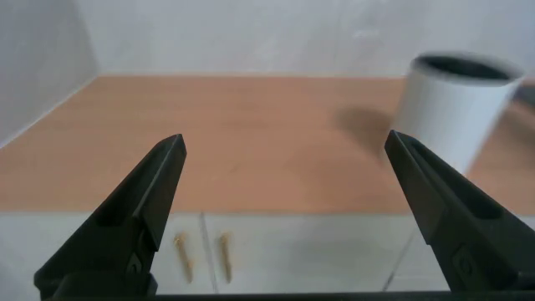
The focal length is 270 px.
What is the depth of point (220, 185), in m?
0.492
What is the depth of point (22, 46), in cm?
62.6
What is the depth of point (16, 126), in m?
0.616
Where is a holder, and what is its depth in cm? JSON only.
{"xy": [452, 105], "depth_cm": 41.1}
